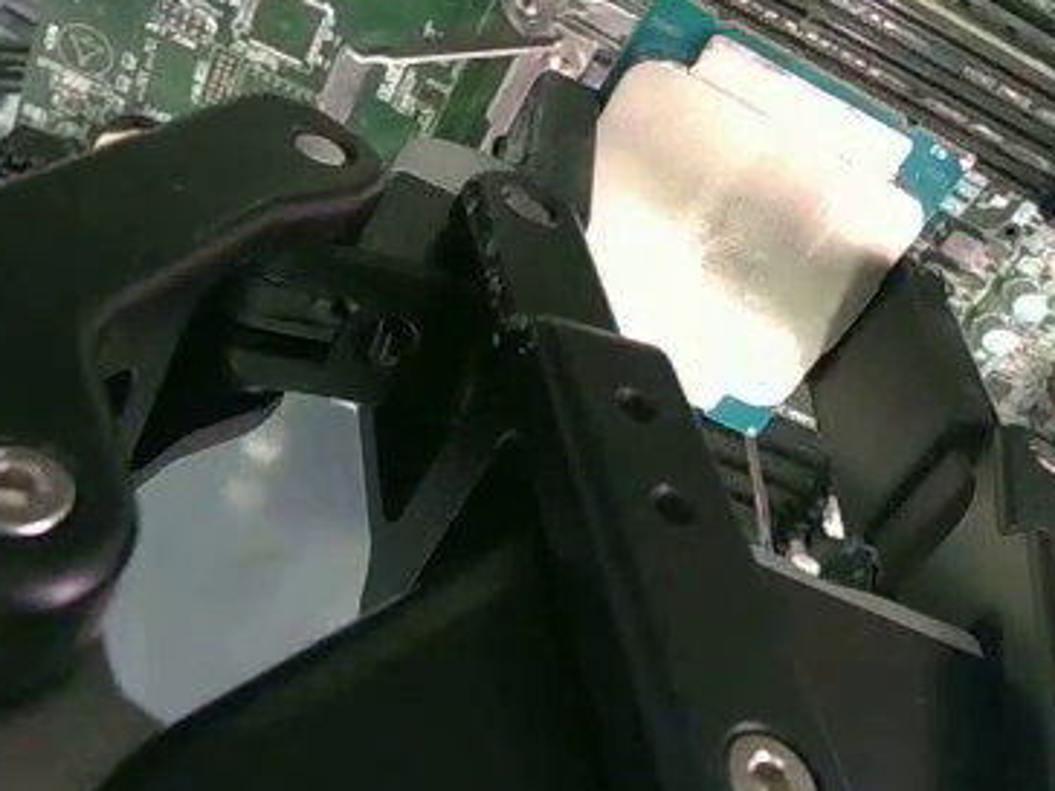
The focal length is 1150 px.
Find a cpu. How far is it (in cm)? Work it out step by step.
Position in the image: (743, 244)
Edge pixels: (594, 148), (864, 305)
Size in pixels = sqrt((864 - 594)^2 + (305 - 148)^2) = 312 px
Physical size ≈ 4.0 cm
Depth = focal length * physical size / size in pixels = 1150 * 4.0 / 312 = 14.7 cm
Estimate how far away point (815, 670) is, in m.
0.082
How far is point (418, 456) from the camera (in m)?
0.105
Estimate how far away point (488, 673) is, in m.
0.070
